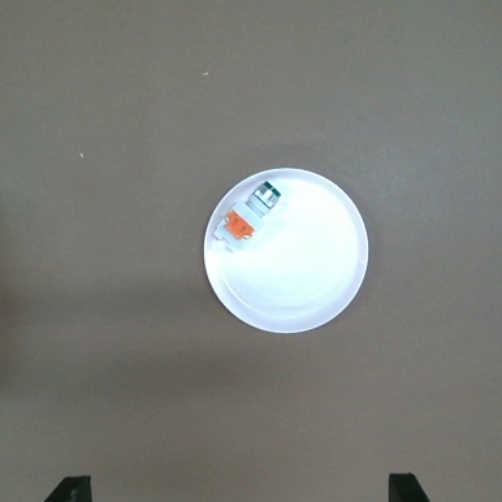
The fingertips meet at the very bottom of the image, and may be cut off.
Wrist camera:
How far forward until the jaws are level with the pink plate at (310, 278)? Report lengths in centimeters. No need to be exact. 43
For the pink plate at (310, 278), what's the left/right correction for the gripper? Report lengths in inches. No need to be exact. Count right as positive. 2
